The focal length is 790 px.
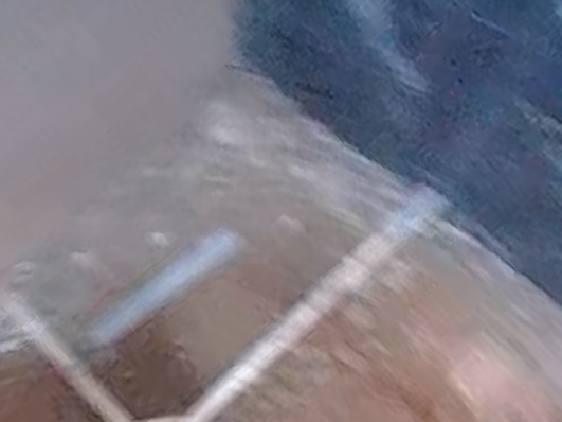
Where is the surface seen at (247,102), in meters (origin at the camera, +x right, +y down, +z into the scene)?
(-0.061, -0.195, 1.411)

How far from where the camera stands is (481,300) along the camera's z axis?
1.46 metres

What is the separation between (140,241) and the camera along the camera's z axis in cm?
146.1

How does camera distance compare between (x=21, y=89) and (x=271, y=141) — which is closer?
(x=21, y=89)

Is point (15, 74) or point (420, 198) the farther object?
point (420, 198)

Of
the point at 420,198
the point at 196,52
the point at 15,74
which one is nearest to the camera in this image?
the point at 15,74

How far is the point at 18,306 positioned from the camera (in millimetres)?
1410

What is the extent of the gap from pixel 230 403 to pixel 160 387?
13.1 centimetres

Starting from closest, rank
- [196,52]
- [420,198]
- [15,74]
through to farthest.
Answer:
[15,74], [196,52], [420,198]

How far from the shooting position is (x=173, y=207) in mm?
1468

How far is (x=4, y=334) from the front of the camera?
4.577ft

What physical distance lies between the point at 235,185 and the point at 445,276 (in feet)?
1.39

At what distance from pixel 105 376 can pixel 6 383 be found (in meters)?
0.17

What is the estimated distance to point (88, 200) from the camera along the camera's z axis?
4.652ft

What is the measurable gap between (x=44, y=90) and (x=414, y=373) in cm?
82.2

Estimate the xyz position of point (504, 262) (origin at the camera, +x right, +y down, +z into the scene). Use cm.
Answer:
(40.5, 9.3, 143.9)

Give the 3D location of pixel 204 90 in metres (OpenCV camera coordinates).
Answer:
(-0.134, -0.212, 1.378)

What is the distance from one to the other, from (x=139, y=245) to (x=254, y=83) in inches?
14.50

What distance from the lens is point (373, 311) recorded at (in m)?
1.48

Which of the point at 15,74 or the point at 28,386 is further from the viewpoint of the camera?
the point at 28,386

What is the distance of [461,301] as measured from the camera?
1.46m

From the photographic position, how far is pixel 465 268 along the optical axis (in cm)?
145.9

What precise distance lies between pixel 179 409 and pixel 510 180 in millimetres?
700
